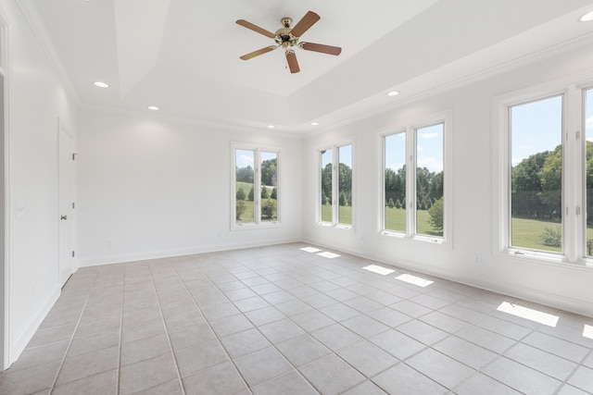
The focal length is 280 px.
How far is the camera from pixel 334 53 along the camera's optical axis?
3.00 metres

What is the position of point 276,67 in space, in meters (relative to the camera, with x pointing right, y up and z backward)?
(-0.29, 1.90, -4.11)

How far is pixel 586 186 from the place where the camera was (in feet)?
9.62

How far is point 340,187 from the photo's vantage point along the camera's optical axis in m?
6.31

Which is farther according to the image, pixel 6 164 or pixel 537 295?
pixel 537 295

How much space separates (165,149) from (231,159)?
4.38ft

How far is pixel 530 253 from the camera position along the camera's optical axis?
132 inches

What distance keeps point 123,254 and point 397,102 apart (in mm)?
5501

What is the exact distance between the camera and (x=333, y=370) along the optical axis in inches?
79.4

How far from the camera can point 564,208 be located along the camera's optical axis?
3066mm

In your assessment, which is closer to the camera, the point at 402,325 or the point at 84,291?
the point at 402,325

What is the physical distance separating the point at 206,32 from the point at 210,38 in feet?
0.38

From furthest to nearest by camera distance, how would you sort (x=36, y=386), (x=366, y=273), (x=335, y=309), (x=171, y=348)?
(x=366, y=273)
(x=335, y=309)
(x=171, y=348)
(x=36, y=386)

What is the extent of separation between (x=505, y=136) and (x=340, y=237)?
3.47 metres

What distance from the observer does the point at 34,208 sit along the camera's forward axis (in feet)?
8.63

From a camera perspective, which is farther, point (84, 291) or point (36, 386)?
point (84, 291)

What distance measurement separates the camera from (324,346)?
233 centimetres

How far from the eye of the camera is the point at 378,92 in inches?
166

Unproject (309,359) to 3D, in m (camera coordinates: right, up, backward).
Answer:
(0.10, -1.24, -2.15)

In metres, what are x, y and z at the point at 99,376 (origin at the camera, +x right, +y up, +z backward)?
(-1.37, -1.25, -1.95)

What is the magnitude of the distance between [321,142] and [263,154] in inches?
55.4

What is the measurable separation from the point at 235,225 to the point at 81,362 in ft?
13.9

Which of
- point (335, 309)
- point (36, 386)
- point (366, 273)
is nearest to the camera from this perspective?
point (36, 386)
